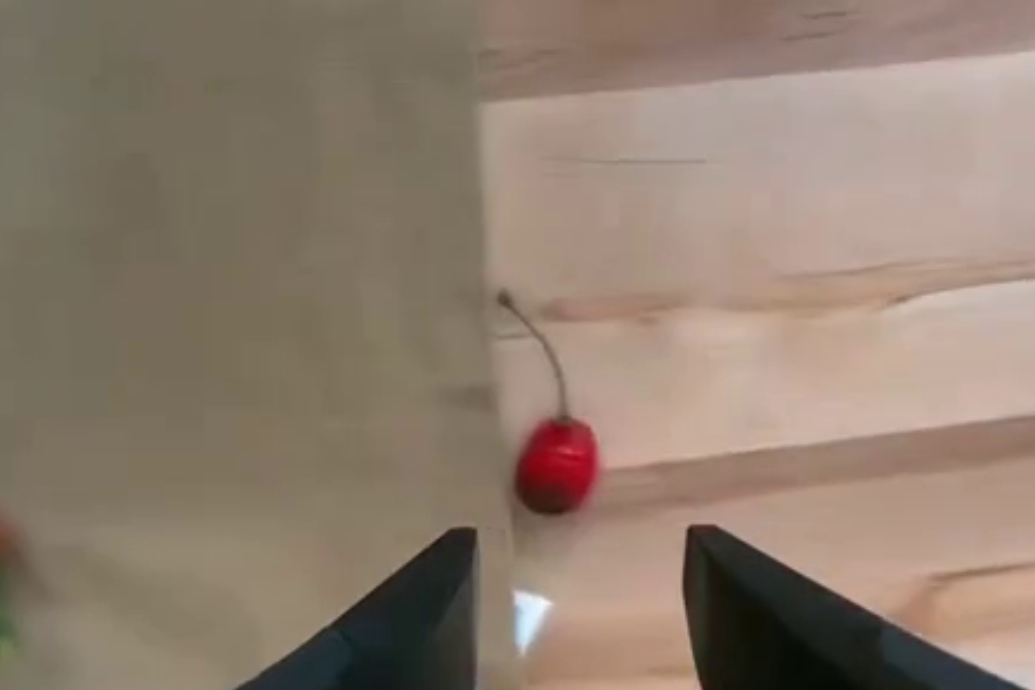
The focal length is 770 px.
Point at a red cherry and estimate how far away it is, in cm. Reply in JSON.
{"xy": [556, 464], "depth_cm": 17.6}
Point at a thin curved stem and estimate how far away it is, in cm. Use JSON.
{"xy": [502, 298], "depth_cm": 17.8}
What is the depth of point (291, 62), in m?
0.159
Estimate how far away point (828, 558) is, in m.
0.209
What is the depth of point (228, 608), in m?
0.196
